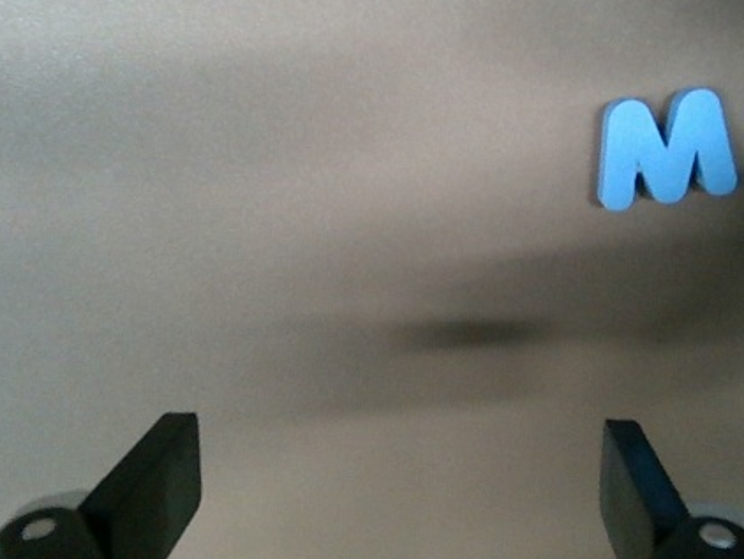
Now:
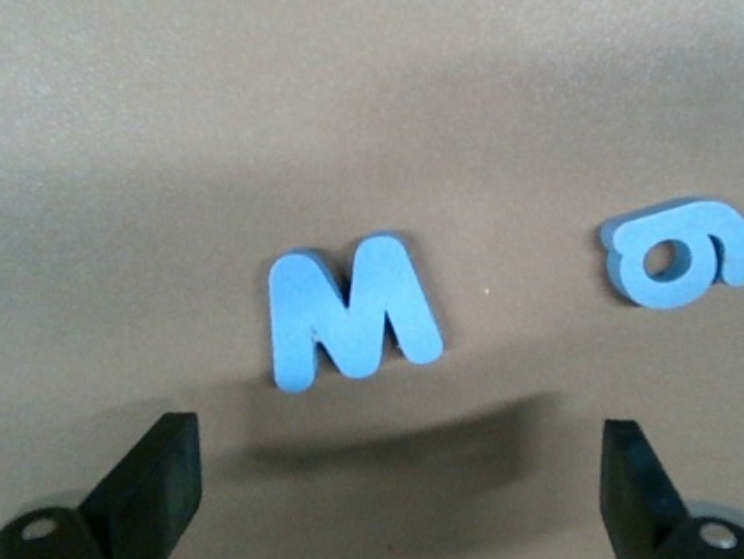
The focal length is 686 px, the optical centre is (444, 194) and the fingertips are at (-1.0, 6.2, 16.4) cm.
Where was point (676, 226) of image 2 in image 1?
out of view
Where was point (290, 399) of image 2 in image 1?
[605, 217]
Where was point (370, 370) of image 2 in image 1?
[677, 198]
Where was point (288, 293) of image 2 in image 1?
[622, 131]
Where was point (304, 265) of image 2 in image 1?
[638, 108]
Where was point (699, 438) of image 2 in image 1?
out of view
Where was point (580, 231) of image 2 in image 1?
out of view
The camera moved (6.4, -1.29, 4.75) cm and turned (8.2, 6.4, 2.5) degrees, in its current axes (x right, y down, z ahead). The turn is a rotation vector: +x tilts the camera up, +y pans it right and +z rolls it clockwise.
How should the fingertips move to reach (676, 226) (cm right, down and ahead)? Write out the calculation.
Match in image 1: out of view, so can't triangulate
Depth ≈ 15.8 cm
Right of the camera = (x − centre x) × depth / focal length = (676 − 444) × 15.8 / 686 = 5.3 cm
Down from the camera = (y − centre y) × depth / focal length = (226 − 194) × 15.8 / 686 = 0.7 cm
Offset = (right, down, depth) − fingertips = (5.3, 0.7, 15.8) − (-1.0, 6.2, 16.4) = (6.3, -5.5, -0.6) cm
Between the fingers? no
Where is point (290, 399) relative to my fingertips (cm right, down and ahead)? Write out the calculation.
Match in image 1: (605, 217)
Lens distortion: small
Corrected for the turn = (605, 217) rotated by (-8.2, -6.4, -2.5) degrees = (530, 310)
Parallax in x = 530 − 290 = 240 px
Pixels from centre = 530 − 444 = 86 px
Depth = (focal length × move right − pixels from centre × move ahead) / parallax = (686 × 6.4 − 86 × 4.75) / 240 = (4390.4 − 408.5) / 240 = 3981.9 / 240 = 16.6 cm
Right of the camera = (x − centre x) × depth / focal length = (290 − 444) × 16.6 / 686 = -3.7 cm
Down from the camera = (y − centre y) × depth / focal length = (399 − 194) × 16.6 / 686 = 5.0 cm
Offset = (right, down, depth) − fingertips = (-3.7, 5.0, 16.6) − (-1.0, 6.2, 16.4) = (-2.7, -1.2, 0.2) cm
Between the fingers? maybe
